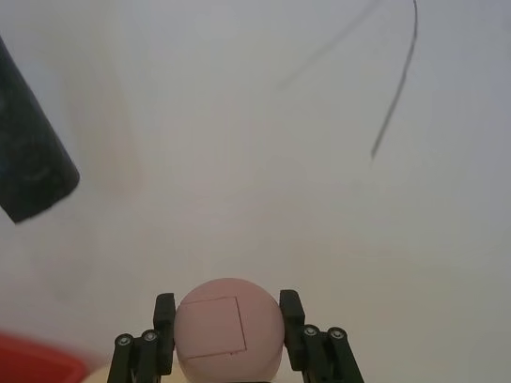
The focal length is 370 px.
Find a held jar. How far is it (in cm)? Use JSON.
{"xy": [224, 329], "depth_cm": 15.4}
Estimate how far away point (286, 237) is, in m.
0.289
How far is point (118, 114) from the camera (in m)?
0.291
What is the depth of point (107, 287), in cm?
36.5
